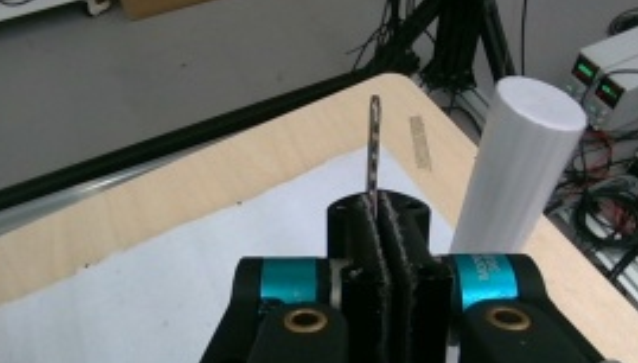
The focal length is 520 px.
How far is the white stand at pixel <515, 157> from me, looking through this camera? Answer: 114 mm.
Am I right that the spot at pixel <570, 183> is closer to the camera than the spot at pixel <584, 1>, or not? True or false? Answer: True.
For this image, determine the depth of the spot at pixel <392, 316>. Answer: 85 mm.
What's the range from the camera to the spot at pixel <610, 245>? Answer: 1123 mm.
